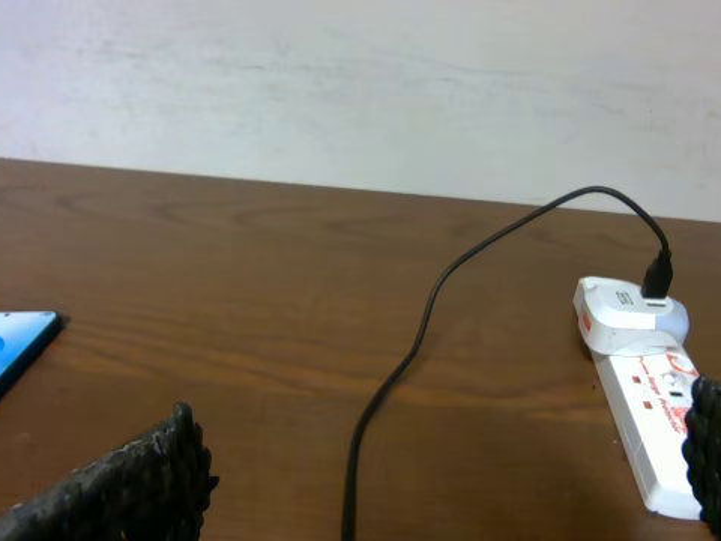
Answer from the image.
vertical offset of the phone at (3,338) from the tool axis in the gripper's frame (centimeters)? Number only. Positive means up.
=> -11.2
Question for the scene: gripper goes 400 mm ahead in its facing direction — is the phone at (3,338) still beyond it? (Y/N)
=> N
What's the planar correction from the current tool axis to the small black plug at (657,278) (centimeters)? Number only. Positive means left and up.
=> [-15.5, -7.5]
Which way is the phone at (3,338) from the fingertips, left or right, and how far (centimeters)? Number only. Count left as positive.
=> 29.7
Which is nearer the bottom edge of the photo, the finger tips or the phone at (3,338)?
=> the finger tips
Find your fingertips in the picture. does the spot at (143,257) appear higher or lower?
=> higher
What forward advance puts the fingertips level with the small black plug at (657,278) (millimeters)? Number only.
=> 232
